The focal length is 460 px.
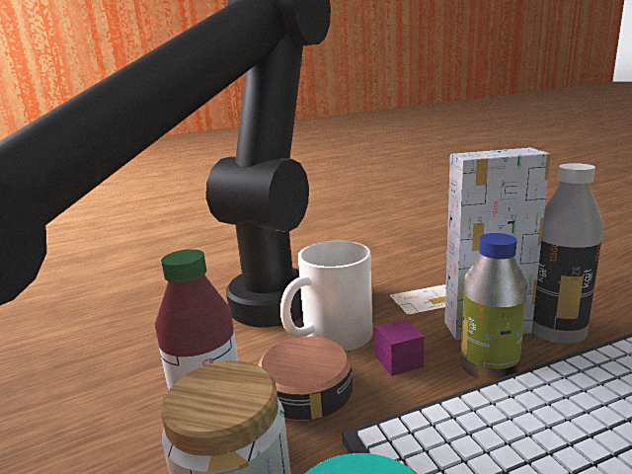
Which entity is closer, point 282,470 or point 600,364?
point 282,470

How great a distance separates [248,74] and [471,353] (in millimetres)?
373

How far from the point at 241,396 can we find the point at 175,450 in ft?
0.135

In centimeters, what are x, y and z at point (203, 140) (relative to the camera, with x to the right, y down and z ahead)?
(-54.6, -46.9, 223.3)

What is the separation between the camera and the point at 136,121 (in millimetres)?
363

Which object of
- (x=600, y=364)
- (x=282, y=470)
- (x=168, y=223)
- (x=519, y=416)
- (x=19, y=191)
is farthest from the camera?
(x=168, y=223)

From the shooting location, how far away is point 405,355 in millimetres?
436

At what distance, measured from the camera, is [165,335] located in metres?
0.321

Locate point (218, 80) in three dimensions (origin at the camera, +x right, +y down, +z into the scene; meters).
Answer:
(-0.091, -0.147, 0.430)

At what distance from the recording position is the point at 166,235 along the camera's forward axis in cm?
88.8

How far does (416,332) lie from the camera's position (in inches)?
17.46

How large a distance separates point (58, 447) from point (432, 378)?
0.329m

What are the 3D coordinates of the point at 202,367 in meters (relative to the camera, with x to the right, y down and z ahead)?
(-0.066, 0.077, 0.269)

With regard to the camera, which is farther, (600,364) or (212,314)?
(600,364)

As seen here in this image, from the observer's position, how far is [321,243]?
51.6 centimetres

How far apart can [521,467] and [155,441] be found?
28.1cm

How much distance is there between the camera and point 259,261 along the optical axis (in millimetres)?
531

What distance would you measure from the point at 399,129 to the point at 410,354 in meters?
1.818

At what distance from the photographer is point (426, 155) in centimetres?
148.4

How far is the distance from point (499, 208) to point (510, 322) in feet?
0.360

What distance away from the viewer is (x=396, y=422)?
1.175 ft

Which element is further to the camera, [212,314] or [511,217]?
[511,217]

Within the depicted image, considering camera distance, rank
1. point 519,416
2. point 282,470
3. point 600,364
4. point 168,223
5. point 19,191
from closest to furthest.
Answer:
point 282,470, point 19,191, point 519,416, point 600,364, point 168,223
